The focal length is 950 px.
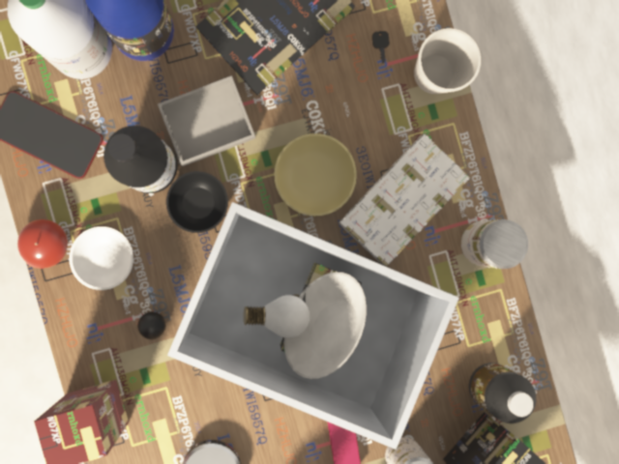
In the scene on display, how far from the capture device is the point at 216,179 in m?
1.34

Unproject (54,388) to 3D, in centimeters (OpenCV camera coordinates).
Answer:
(-60.3, 37.0, 226.0)

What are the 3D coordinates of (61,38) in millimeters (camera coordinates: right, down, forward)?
(-292, -228, 1123)

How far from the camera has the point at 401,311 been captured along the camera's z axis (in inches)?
54.44

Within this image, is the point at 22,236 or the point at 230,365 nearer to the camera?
the point at 230,365

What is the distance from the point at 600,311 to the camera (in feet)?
4.82

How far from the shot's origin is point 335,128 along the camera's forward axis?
4.531ft

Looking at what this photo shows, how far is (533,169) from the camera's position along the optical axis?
1.60 m

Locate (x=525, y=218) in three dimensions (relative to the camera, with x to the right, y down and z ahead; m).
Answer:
(0.390, -0.024, 1.722)

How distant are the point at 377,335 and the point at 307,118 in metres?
0.33

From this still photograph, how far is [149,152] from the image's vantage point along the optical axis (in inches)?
45.07

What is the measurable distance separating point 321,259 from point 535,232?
494 millimetres

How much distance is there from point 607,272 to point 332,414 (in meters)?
0.49

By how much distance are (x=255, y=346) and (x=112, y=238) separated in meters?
0.26

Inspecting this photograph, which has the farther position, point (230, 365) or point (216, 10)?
point (216, 10)

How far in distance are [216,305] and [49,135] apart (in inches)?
13.26

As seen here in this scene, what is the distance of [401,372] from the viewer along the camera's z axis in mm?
1270

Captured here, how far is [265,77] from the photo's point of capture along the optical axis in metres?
1.36

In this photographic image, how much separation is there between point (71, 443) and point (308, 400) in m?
0.29

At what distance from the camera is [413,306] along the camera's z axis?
1378mm
